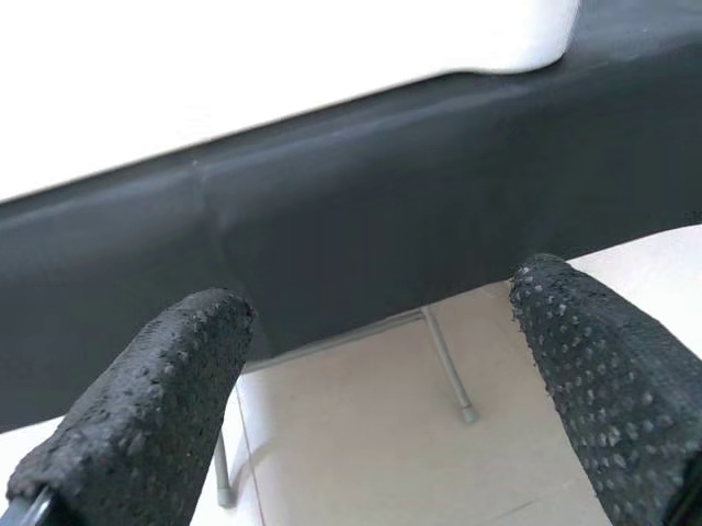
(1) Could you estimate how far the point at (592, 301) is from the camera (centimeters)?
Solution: 8
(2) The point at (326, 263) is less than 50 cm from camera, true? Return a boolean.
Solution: True
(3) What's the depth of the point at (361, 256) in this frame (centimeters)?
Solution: 27
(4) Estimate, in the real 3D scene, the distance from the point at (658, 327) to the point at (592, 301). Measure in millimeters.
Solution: 11
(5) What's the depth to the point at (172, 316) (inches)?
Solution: 3
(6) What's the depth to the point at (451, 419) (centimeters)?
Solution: 81
